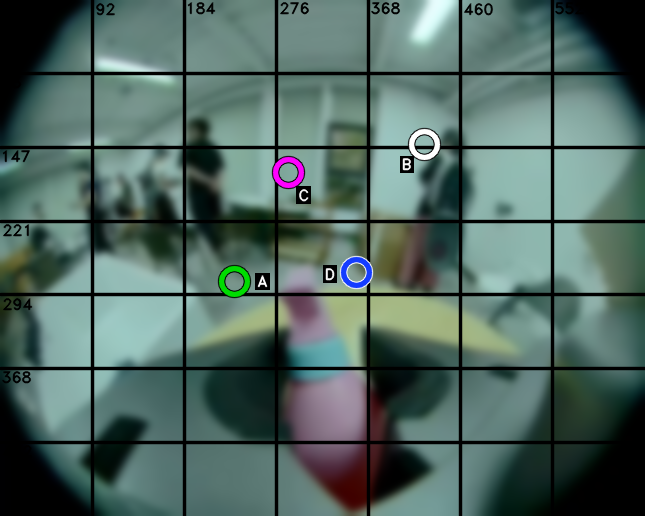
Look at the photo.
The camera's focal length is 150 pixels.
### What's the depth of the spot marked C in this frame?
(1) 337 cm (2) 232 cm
(2) 232 cm

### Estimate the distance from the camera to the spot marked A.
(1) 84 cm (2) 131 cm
(2) 131 cm

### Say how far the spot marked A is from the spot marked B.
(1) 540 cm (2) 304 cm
(2) 304 cm

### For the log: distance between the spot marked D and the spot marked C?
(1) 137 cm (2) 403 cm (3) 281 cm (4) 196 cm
(4) 196 cm

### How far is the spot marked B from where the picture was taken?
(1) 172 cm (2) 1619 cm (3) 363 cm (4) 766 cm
(1) 172 cm

